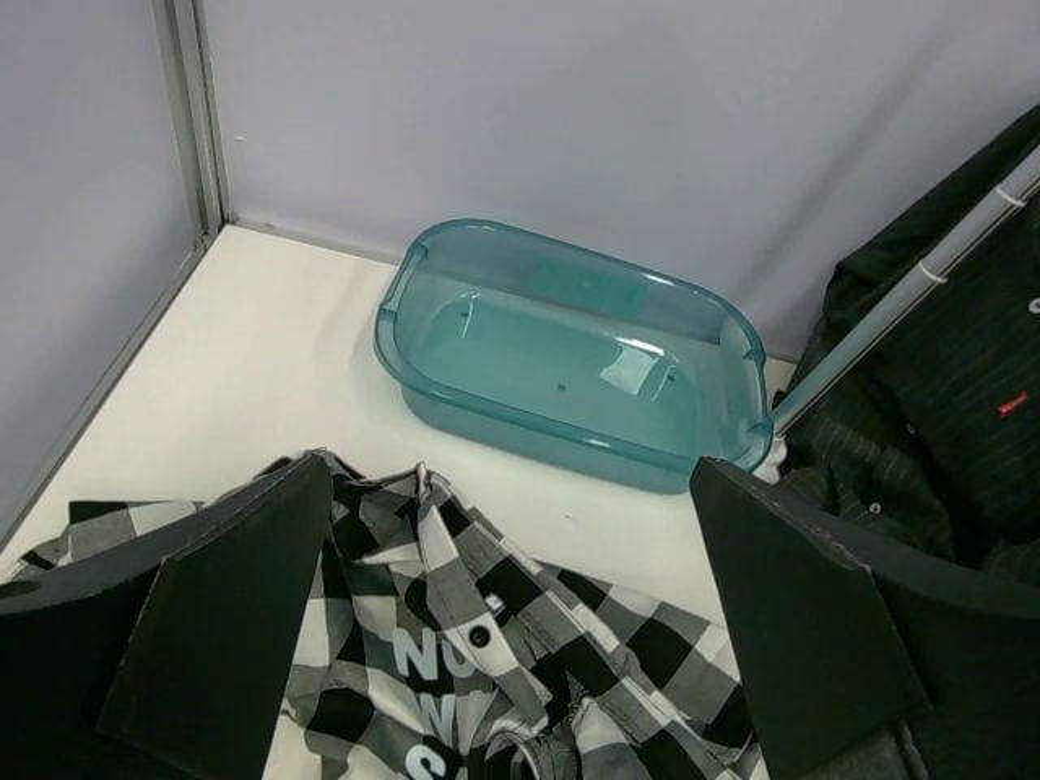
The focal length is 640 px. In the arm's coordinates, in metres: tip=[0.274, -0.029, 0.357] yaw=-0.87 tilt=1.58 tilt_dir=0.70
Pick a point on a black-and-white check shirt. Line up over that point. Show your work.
Black-and-white check shirt: pixel (572, 691)
Spot straight below the gripper: (395, 761)
Offset right in the picture ≈ 0.104 m
Offset up in the picture ≈ 0.039 m
Picture right, in the arm's axes = (cos(yaw), sin(yaw)) = (cos(-0.87), sin(-0.87)) = (0.645, -0.764)
Picture up, in the arm's axes = (-sin(yaw), cos(yaw)) = (0.764, 0.645)
Move = offset right × picture right + offset up × picture up = 0.104 × (0.645, -0.764) + 0.039 × (0.764, 0.645) = (0.097, -0.054) m
Target = tip + move = (0.274, -0.029) + (0.097, -0.054) = (0.371, -0.083) m
Length of the move = √(0.097² + (-0.054)²) = 0.111 m
Already lined up (within 0.02 m)? 0.111 ≥ 0.02, so no
